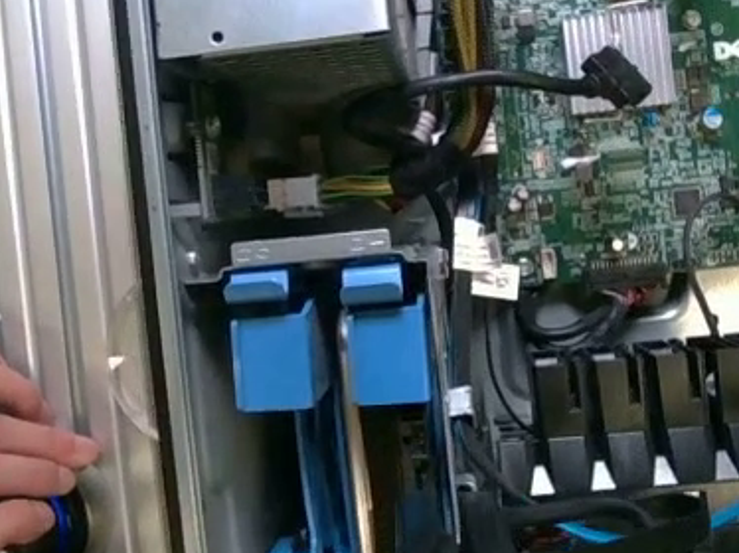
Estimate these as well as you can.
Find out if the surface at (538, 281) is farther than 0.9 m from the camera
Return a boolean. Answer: false
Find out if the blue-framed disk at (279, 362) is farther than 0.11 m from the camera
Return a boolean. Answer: true
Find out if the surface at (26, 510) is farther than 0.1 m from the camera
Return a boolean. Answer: true
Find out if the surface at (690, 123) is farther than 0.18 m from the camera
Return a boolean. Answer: true
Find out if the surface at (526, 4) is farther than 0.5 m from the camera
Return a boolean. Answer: false
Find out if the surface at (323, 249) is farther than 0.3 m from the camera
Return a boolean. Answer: false
